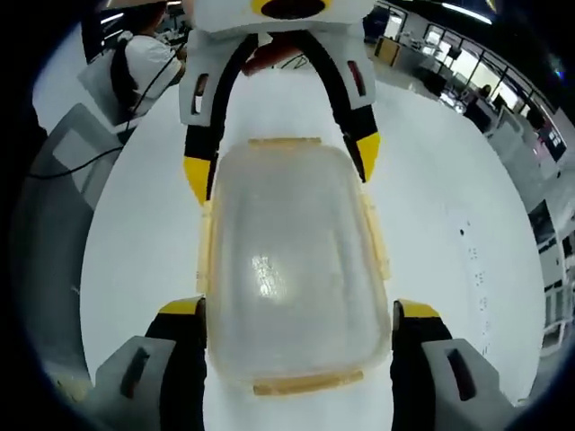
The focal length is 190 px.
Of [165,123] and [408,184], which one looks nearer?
[408,184]

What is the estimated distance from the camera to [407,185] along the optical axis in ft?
0.78

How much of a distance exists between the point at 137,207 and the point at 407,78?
4.66m

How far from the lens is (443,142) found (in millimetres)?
321

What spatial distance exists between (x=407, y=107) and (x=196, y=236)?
1.777ft

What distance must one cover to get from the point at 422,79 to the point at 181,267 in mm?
5015

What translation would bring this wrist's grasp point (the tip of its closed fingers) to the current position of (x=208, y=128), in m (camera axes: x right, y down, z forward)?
(-0.064, -0.110, -0.029)

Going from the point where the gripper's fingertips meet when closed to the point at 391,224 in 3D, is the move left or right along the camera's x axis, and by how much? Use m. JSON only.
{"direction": "right", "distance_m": 0.103}

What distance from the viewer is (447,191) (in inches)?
9.66

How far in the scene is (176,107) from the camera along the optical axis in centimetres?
29.9

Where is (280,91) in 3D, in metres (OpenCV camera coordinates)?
(-0.029, -0.263, 0.330)

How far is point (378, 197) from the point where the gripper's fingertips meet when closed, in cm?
15.7

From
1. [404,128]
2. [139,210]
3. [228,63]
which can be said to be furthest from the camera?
[404,128]

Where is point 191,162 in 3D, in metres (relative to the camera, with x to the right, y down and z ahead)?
(-0.068, -0.037, 0.110)

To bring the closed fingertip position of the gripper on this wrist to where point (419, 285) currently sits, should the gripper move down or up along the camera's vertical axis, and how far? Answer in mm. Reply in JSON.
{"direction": "down", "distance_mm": 21}

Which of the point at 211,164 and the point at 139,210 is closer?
the point at 211,164

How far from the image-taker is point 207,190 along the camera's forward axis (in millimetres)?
126

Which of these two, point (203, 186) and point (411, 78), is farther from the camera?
point (411, 78)

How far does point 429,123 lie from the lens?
354 mm

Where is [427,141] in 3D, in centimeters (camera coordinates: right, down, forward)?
(27.8, -16.2, 30.6)

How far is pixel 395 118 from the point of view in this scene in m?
0.33

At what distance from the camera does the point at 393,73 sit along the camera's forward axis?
105.00 inches

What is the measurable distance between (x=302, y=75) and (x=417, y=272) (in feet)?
1.59

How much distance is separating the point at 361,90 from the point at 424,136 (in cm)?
33.1

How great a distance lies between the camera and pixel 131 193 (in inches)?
7.82

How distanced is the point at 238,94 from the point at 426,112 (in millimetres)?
498

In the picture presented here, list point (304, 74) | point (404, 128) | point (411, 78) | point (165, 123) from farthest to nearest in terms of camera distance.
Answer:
point (411, 78)
point (304, 74)
point (404, 128)
point (165, 123)
